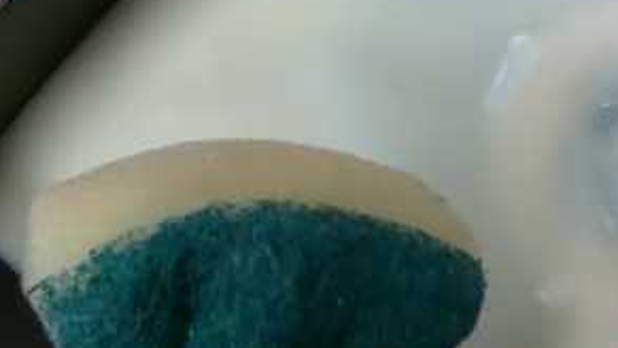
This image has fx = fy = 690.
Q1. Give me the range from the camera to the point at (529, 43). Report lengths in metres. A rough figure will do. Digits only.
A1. 0.18

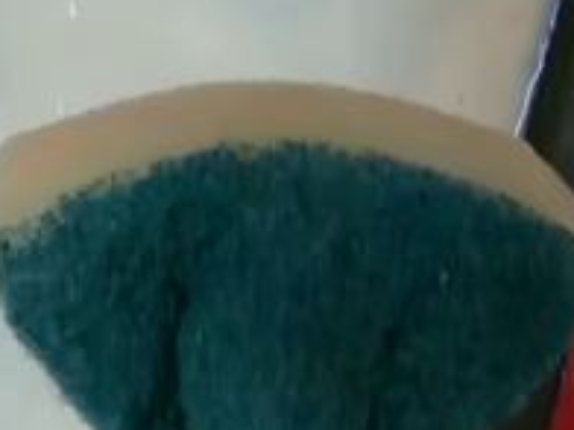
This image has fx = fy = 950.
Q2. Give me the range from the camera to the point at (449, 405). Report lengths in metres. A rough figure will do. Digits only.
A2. 0.09

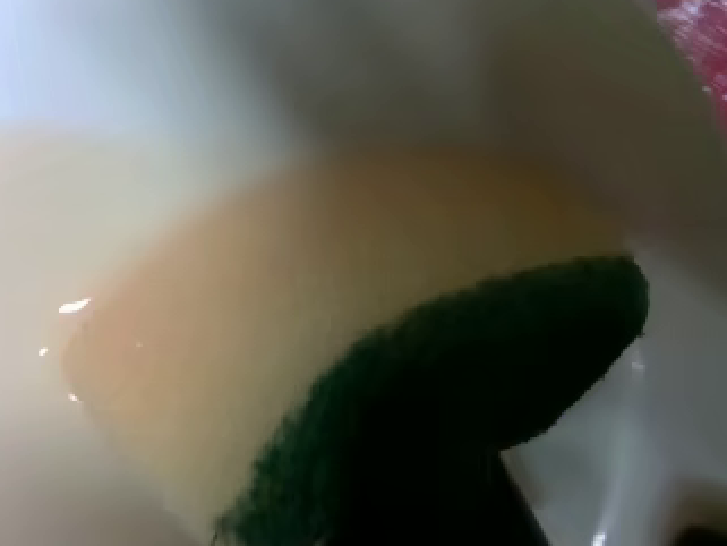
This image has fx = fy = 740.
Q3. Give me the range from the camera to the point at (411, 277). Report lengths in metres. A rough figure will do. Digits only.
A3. 0.09

